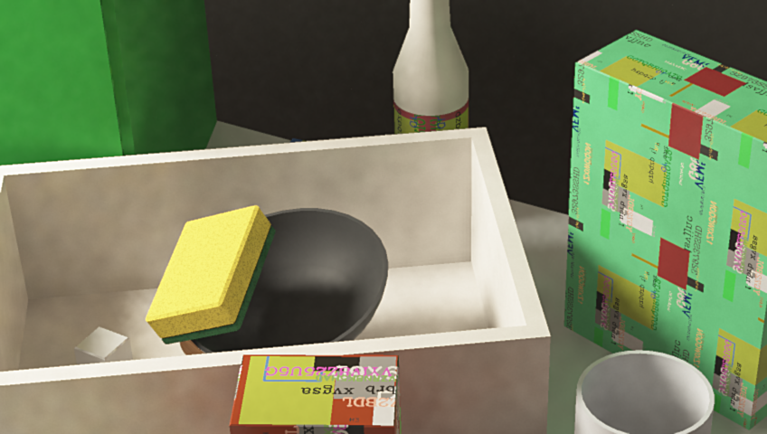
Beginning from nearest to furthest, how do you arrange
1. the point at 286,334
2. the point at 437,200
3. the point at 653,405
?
the point at 653,405 < the point at 286,334 < the point at 437,200

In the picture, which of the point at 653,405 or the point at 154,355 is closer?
the point at 653,405

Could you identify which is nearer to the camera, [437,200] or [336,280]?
[336,280]

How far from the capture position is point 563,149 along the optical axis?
5.240 ft

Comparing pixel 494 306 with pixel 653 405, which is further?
pixel 494 306

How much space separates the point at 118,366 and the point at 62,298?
27.2 centimetres

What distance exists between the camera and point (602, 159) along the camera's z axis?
42.37 inches

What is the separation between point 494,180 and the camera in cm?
113.7

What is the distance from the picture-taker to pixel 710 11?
143.3cm

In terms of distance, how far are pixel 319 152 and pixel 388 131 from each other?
52.4cm

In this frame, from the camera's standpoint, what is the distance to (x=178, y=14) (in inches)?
51.06

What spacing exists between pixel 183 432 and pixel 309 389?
14.2cm

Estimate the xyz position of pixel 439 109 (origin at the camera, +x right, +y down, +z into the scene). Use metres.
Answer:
(0.044, -0.084, 1.224)

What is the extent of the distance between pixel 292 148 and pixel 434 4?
155 mm

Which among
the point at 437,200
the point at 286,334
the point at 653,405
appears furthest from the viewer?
the point at 437,200

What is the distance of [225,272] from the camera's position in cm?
105.4

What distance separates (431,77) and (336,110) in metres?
0.520

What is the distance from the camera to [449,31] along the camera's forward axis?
3.976ft

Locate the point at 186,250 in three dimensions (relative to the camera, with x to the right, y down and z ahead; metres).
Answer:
(-0.139, 0.023, 1.098)

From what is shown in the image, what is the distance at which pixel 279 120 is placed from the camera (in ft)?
5.817

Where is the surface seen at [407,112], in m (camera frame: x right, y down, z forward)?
(0.019, -0.083, 1.233)

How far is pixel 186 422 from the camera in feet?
3.260

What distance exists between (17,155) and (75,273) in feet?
0.337
